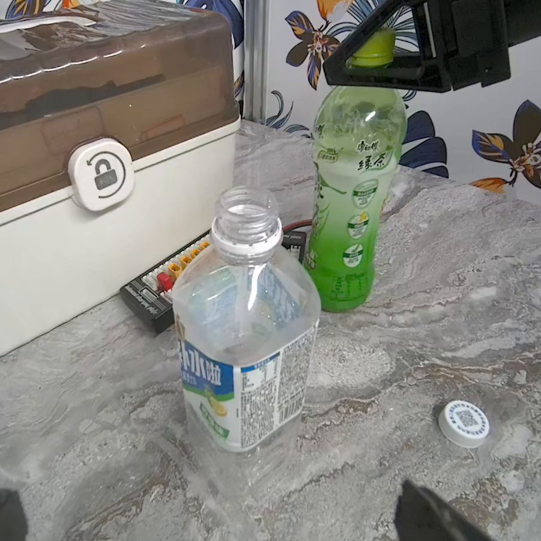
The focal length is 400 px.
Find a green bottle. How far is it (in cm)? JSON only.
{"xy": [359, 135], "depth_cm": 27.6}
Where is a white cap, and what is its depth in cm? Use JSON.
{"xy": [463, 420], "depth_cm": 29.4}
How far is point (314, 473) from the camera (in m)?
0.283
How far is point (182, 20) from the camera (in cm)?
33.8
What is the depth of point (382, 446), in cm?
29.5
